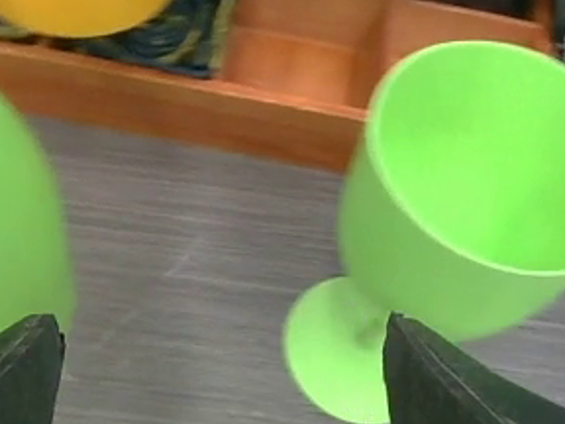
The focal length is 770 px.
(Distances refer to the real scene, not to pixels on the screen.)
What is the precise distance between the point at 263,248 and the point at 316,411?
8.5 centimetres

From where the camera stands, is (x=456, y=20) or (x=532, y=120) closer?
(x=532, y=120)

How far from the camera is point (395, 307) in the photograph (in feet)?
0.80

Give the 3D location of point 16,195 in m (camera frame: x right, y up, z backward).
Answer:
(-0.059, 0.004, -0.167)

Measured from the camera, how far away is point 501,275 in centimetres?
20.9

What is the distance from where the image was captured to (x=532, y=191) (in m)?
0.27

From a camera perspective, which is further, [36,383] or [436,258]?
[436,258]

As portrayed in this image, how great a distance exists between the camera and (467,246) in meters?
0.30

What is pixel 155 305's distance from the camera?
1.176 ft

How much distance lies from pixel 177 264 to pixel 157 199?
3.7 cm

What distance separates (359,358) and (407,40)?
186mm

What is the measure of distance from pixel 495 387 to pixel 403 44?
361 millimetres

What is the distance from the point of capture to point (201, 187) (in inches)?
15.55

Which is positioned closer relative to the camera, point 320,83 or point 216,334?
point 216,334

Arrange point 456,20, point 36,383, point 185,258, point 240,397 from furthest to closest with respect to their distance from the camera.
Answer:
point 456,20 → point 185,258 → point 240,397 → point 36,383

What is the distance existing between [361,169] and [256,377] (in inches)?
5.99

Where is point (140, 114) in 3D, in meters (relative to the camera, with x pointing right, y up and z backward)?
(-0.072, 0.049, -0.386)

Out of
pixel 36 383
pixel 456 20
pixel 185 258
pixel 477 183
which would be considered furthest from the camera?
pixel 456 20

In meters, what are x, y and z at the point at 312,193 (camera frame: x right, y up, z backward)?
(0.015, 0.009, -0.406)

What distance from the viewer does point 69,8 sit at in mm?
276

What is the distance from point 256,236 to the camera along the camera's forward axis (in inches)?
15.22

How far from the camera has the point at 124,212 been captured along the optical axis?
38.0cm

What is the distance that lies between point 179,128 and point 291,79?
7.8cm
